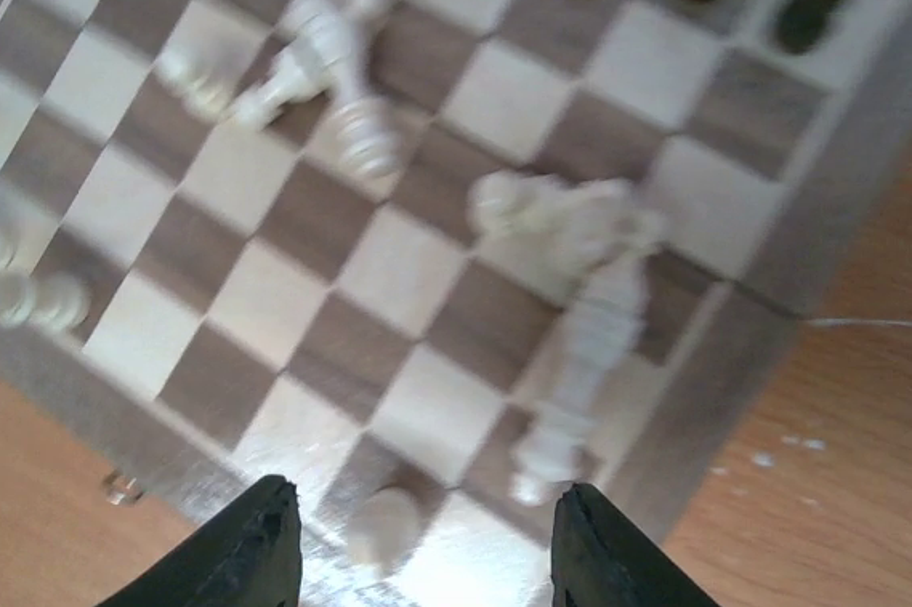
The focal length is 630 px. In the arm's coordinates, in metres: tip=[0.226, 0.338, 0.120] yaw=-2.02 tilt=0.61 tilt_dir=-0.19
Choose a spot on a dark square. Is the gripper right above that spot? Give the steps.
Dark square: pixel (217, 385)
Going straight down, the gripper lands at: (488, 439)
Offset right in the image: about -0.083 m
Offset up in the image: about 0.016 m
Image right, in the arm's axes = (cos(yaw), sin(yaw)) = (cos(-2.02), sin(-2.02)) = (-0.434, -0.901)
Image up, in the arm's axes = (-sin(yaw), cos(yaw)) = (0.901, -0.434)
Move = offset right * image right + offset up * image up = -0.083 * (-0.434, -0.901) + 0.016 * (0.901, -0.434) = (0.050, 0.068) m
Goal = tip + move = (0.226, 0.338) + (0.050, 0.068) = (0.276, 0.406) m
Distance to move = sqrt(0.050^2 + 0.068^2) = 0.084 m
Lined up (within 0.02 m)? 0.084 >= 0.02, so no
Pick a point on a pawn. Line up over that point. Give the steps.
Pawn: pixel (803, 20)
Going straight down, the gripper lands at: (488, 439)
Offset right in the image: about 0.084 m
Offset up in the image: about 0.108 m
Image right, in the arm's axes = (cos(yaw), sin(yaw)) = (cos(-2.02), sin(-2.02)) = (-0.434, -0.901)
Image up, in the arm's axes = (-sin(yaw), cos(yaw)) = (0.901, -0.434)
Move = offset right * image right + offset up * image up = 0.084 * (-0.434, -0.901) + 0.108 * (0.901, -0.434) = (0.061, -0.123) m
Goal = tip + move = (0.226, 0.338) + (0.061, -0.123) = (0.287, 0.215) m
Distance to move = sqrt(0.061^2 + (-0.123)^2) = 0.137 m
Already lined up (within 0.02 m)? 0.137 >= 0.02, so no
